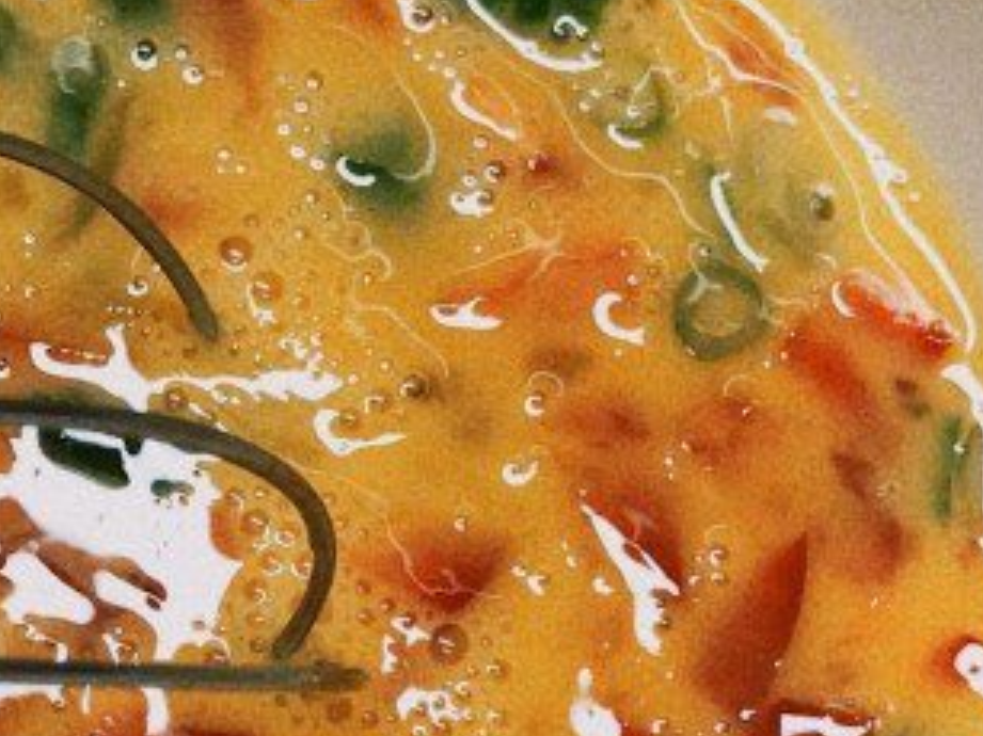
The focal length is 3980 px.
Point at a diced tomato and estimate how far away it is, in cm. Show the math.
Position in the image: (754, 628)
Opposite edges: (722, 705), (802, 532)
Size in pixels = sqrt((802 - 722)**2 + (705 - 532)**2) = 191 px
True size ~ 1.2 cm
Depth = focal length * true size / size in pixels = 3980 * 1.2 / 191 = 25.0 cm
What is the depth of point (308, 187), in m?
0.25
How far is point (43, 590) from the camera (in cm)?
24.7
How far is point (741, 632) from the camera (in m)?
0.25
